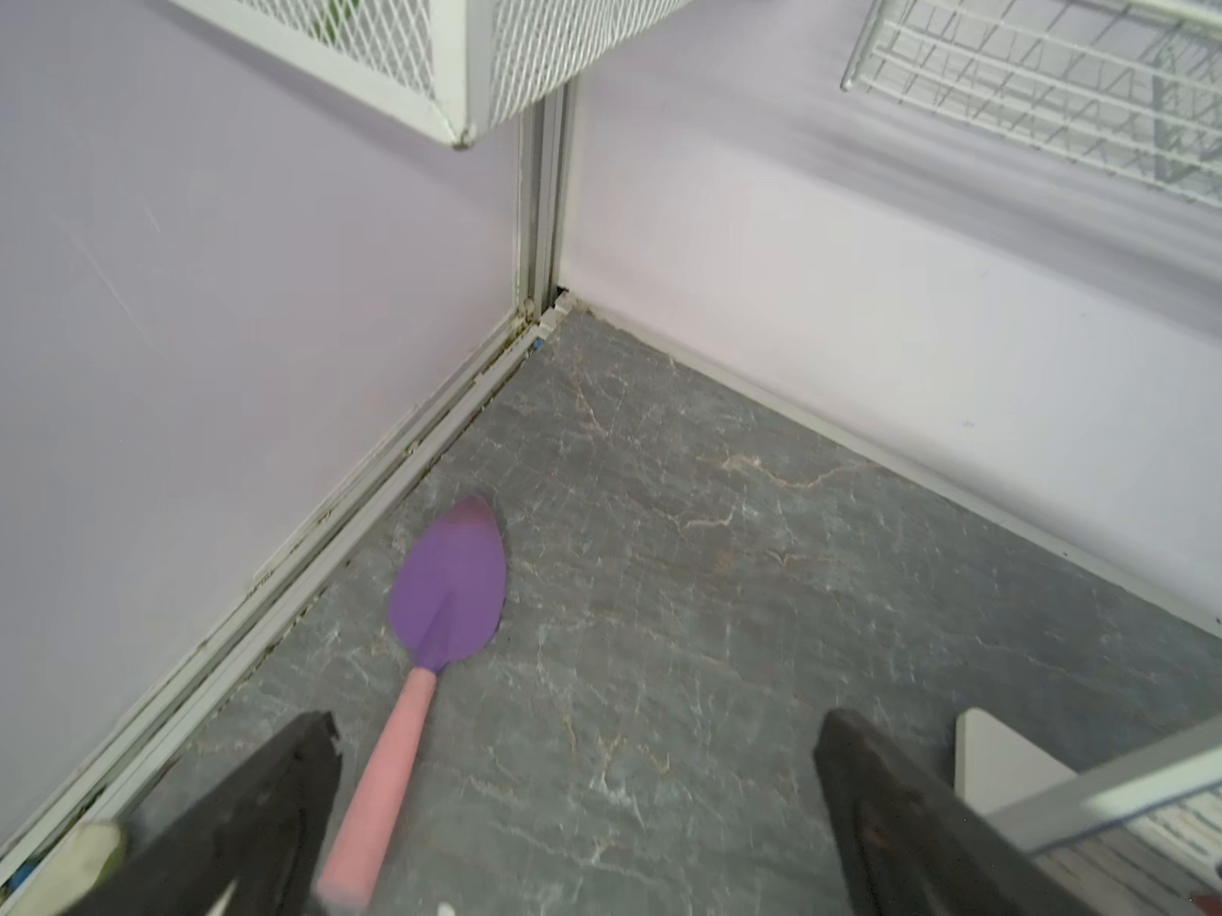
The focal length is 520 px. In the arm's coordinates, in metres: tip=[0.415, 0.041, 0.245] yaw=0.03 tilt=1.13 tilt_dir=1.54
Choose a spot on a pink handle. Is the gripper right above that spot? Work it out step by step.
Pink handle: pixel (387, 779)
Going straight down, the gripper lands at: (512, 831)
Error right in the picture ≈ -0.065 m
Error up in the picture ≈ 0.018 m
Picture right, in the arm's axes = (cos(yaw), sin(yaw)) = (cos(0.03), sin(0.03)) = (1.000, 0.030)
Picture up, in the arm's axes = (-sin(yaw), cos(yaw)) = (-0.030, 1.000)
Move = error right · picture right + error up · picture up = -0.065 · (1.000, 0.030) + 0.018 · (-0.030, 1.000) = (-0.066, 0.016) m
New position = tip + move = (0.415, 0.041) + (-0.066, 0.016) = (0.349, 0.057) m
Length of the move = √((-0.066)² + 0.016²) = 0.068 m
Lined up (within 0.02 m)? 0.068 ≥ 0.02, so no
